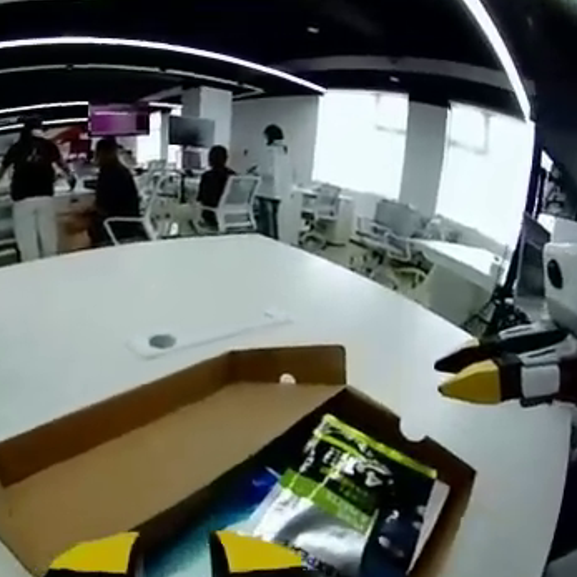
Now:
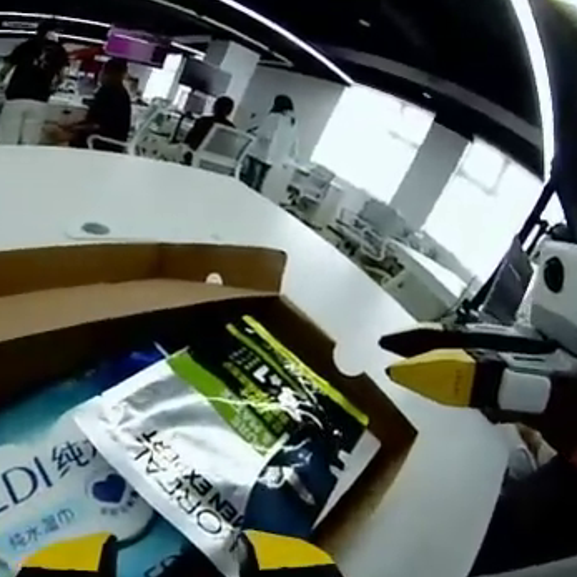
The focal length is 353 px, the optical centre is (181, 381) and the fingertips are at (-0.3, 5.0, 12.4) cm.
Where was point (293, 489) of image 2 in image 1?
[388, 551]
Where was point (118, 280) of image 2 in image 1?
[203, 396]
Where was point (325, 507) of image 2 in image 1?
[413, 556]
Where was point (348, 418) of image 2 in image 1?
[420, 477]
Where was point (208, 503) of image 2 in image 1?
out of view
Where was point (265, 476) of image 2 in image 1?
[367, 548]
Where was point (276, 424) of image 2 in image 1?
[368, 505]
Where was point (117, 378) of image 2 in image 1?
[250, 506]
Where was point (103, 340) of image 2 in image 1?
[230, 479]
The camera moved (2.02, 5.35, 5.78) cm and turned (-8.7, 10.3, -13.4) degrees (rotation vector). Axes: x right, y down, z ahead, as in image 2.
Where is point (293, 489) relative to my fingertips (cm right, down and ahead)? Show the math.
In image 1: (388, 551)
Lens distortion: too large to triangulate
Depth by eye ≈ 16.4 cm
Right of the camera ≈ 5.6 cm
Down from the camera ≈ 5.4 cm
From the fingertips = (right, down, depth) - fingertips = (5.6, 5.4, 16.4) - (-0.3, 5.0, 12.4) = (5.9, 0.4, 4.0) cm
Between the fingers? no
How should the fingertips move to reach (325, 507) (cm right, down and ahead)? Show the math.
In image 1: (413, 556)
Lens distortion: too large to triangulate
Depth by eye ≈ 16.6 cm
Right of the camera ≈ 7.6 cm
Down from the camera ≈ 6.6 cm
From the fingertips = (right, down, depth) - fingertips = (7.6, 6.6, 16.6) - (-0.3, 5.0, 12.4) = (7.9, 1.6, 4.2) cm
Between the fingers? no
